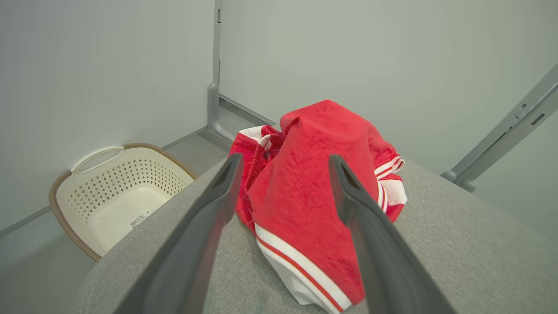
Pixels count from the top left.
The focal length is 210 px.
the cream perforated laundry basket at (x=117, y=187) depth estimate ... 0.57m
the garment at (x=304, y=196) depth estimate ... 0.19m
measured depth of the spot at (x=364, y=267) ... 0.07m
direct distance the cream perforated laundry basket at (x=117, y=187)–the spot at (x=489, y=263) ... 0.77m
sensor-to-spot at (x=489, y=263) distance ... 0.26m
